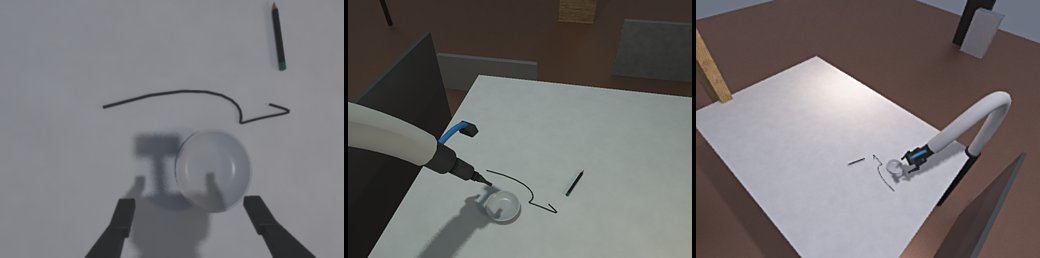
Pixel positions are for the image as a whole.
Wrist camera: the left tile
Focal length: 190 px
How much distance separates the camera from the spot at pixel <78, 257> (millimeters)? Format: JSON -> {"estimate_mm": 187}
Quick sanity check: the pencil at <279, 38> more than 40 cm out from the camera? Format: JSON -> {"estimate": false}
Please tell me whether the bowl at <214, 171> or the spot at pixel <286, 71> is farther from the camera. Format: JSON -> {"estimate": "spot at pixel <286, 71>"}
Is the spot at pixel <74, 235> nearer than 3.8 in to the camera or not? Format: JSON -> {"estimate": false}
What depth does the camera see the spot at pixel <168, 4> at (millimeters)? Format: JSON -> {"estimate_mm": 251}
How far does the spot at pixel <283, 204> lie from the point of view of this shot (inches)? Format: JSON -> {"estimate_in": 9.7}
